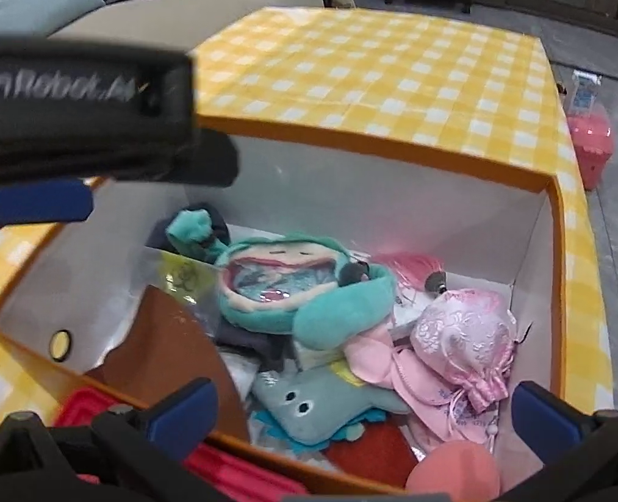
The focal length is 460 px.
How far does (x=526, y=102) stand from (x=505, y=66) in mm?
123

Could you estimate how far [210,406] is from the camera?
0.133 metres

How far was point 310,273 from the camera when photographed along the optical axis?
30.2cm

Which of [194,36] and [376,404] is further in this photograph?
[194,36]

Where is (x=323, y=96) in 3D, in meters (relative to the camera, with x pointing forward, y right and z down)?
(0.551, 0.014, -0.194)

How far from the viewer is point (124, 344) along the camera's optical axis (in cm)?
29.2

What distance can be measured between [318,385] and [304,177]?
0.147 metres

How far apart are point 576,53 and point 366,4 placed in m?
1.054

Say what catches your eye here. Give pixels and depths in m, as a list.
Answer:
- orange-rimmed box (557, 255): 0.213 m
- pink satin pouch (462, 341): 0.244 m
- teal plush (285, 286): 0.287 m
- bench (374, 60): 0.622 m
- grey-blue plush (307, 402): 0.243 m

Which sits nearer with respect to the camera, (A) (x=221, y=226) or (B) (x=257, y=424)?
(B) (x=257, y=424)

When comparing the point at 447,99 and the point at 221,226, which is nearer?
the point at 221,226

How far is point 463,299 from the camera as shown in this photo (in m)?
0.261

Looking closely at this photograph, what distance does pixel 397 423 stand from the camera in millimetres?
247

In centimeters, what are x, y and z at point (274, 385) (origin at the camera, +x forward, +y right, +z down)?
(25.9, -2.1, 7.8)

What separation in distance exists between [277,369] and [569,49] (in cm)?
210.5

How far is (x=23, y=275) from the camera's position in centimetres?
22.7

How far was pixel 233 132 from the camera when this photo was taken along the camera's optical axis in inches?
12.47

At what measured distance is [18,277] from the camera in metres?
0.224
